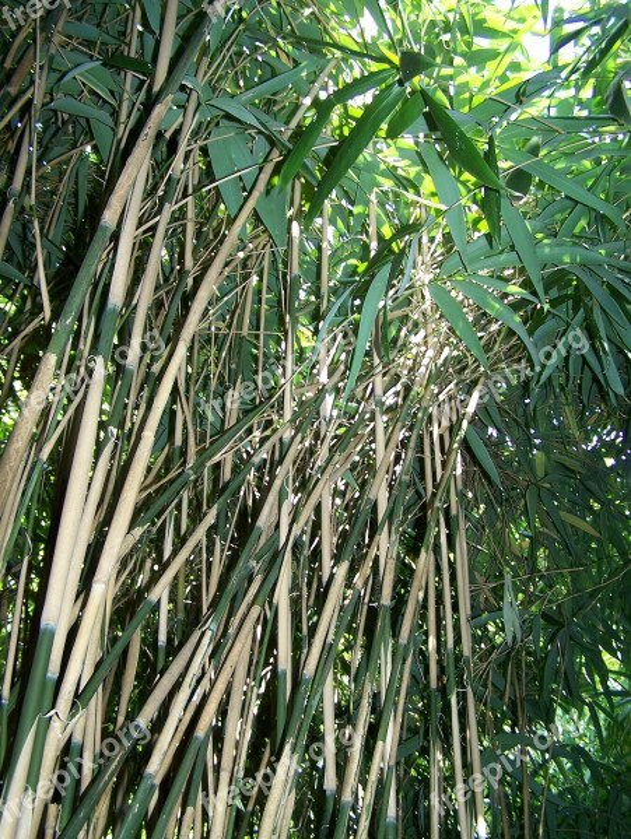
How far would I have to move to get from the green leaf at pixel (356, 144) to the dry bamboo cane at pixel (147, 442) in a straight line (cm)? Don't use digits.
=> Forty-nine centimetres.
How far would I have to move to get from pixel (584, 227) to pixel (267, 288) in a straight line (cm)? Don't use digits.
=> Sixty-five centimetres.
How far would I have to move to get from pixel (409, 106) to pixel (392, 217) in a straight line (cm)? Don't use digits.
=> Fifty-four centimetres.
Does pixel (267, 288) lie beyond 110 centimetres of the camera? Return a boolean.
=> True
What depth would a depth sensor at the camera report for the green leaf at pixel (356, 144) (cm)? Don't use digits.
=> One hundred sixty centimetres.
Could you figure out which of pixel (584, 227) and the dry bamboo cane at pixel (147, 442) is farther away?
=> Pixel (584, 227).
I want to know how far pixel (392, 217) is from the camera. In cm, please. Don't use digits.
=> Two hundred nineteen centimetres.
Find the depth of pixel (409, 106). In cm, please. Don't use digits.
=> One hundred sixty-five centimetres.
